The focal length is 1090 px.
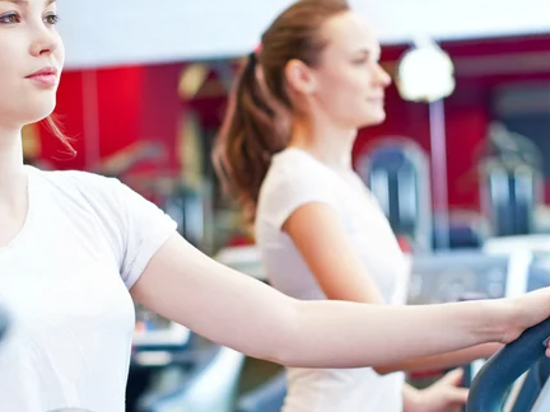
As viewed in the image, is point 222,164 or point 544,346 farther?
point 222,164

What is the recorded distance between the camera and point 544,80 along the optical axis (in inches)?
193

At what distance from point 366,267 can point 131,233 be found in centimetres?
69

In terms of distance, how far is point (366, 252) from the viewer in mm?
2092

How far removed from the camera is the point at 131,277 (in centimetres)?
153

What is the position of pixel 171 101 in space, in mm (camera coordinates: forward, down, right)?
(5081, -492, -486)

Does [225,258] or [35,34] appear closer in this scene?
[35,34]

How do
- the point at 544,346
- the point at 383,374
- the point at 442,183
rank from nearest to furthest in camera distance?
the point at 544,346
the point at 383,374
the point at 442,183

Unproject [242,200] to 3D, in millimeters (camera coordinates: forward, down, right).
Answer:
(2446, -13, -73)

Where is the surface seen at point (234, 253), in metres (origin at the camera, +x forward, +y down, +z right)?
(5.05, 0.22, -0.19)

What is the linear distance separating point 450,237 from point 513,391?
3099 mm

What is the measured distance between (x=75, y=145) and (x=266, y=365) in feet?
5.28

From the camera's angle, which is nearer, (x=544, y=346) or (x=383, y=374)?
(x=544, y=346)

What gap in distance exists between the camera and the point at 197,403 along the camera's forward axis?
405 cm

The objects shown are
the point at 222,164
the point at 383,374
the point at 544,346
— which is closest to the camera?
the point at 544,346

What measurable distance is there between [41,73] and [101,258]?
0.26 m

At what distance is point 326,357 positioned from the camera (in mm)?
1523

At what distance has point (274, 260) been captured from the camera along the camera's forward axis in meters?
2.13

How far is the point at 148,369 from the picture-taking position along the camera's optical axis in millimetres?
4601

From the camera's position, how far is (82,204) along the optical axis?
58.9 inches

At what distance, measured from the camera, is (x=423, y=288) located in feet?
11.9

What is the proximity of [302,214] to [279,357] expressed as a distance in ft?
1.80

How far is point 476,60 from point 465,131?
42 cm
